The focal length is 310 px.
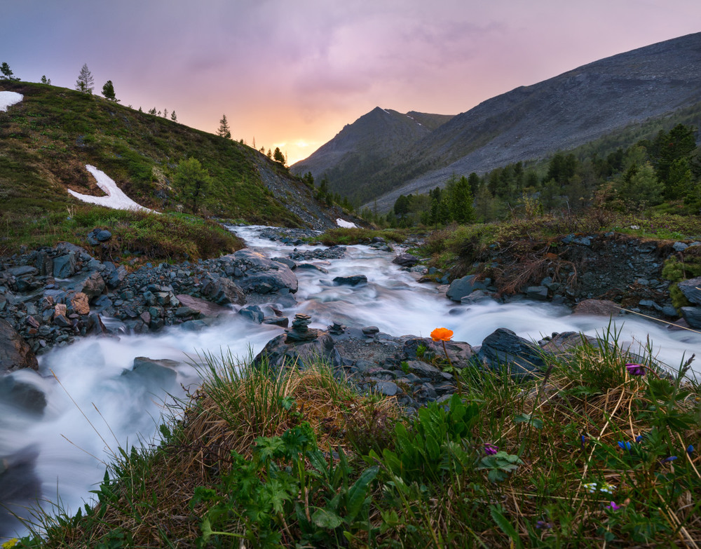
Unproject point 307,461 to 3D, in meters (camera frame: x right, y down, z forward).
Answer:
(-0.25, 1.08, 1.76)

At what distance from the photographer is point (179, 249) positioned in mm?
10117

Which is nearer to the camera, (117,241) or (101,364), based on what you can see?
(101,364)

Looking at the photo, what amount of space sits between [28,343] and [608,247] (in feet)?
41.3

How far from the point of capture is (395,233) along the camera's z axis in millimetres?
33625

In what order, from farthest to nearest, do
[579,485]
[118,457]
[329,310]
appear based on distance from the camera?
[329,310]
[118,457]
[579,485]

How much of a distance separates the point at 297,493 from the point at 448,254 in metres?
14.2

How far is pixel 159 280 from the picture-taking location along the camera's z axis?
8117 mm

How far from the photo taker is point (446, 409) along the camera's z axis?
8.12 ft

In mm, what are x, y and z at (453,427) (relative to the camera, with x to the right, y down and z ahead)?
(569, 841, 1683)

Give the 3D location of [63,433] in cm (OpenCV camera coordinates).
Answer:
(-402, 223, 428)

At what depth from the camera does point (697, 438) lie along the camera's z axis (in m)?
1.34

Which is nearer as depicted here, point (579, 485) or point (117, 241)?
point (579, 485)

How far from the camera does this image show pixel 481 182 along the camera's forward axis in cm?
7156

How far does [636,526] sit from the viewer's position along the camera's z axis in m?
0.99

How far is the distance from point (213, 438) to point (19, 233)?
1111 cm

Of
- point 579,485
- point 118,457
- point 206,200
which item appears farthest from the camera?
point 206,200

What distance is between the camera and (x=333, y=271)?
1466cm

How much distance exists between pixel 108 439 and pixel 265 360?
8.57 ft

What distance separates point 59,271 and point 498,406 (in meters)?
9.70

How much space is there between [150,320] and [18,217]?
7751 millimetres

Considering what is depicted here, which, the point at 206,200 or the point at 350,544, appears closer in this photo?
the point at 350,544

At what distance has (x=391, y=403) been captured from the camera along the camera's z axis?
2.55m
